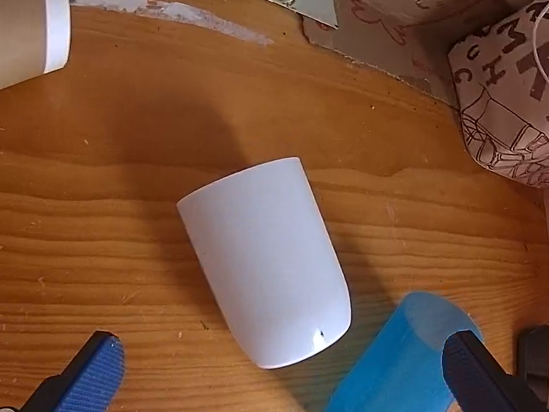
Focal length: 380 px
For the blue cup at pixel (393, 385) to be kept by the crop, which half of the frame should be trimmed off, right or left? left
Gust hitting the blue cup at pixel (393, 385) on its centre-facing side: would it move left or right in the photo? right
